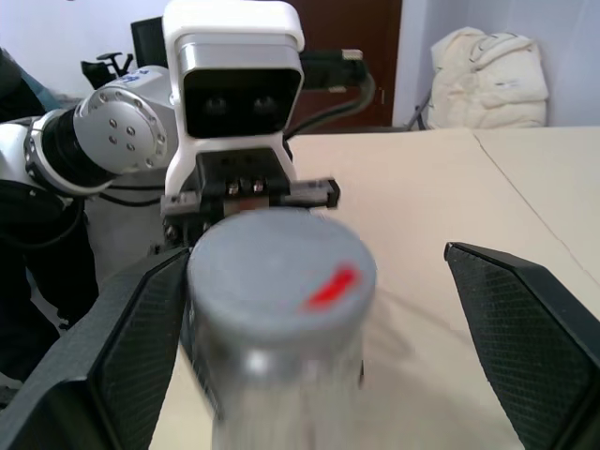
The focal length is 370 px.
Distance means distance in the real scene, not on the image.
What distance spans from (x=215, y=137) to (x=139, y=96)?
0.104 metres

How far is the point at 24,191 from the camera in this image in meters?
0.273

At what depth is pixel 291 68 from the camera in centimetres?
12.6

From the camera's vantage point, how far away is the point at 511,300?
0.241 ft

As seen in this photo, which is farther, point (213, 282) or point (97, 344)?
point (213, 282)

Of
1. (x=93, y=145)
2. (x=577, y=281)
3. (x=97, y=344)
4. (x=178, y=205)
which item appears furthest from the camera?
(x=577, y=281)

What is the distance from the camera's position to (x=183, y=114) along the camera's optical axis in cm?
13.9

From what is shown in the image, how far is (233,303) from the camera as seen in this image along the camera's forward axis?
82 millimetres

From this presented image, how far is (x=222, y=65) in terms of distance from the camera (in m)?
0.119

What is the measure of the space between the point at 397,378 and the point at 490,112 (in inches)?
38.73

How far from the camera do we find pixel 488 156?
21.21 inches

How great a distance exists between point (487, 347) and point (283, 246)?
5.3cm

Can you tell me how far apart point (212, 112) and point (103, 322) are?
9.7 centimetres

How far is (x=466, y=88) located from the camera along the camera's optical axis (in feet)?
3.495

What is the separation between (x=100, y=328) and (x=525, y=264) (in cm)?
8.1

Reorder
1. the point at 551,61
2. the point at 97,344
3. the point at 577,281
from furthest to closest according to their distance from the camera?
the point at 551,61 > the point at 577,281 > the point at 97,344

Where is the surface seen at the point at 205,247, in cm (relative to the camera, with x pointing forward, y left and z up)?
(9.6, 2.4, -0.6)

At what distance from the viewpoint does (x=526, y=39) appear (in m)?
0.972

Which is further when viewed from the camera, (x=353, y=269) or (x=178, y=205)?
(x=178, y=205)

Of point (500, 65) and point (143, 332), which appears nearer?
point (143, 332)

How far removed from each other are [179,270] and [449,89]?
1.226 m

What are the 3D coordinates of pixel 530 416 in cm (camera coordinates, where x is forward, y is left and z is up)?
(6.8, -4.3, -3.6)

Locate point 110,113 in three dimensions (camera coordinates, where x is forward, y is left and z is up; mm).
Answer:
(230, 116, 68)
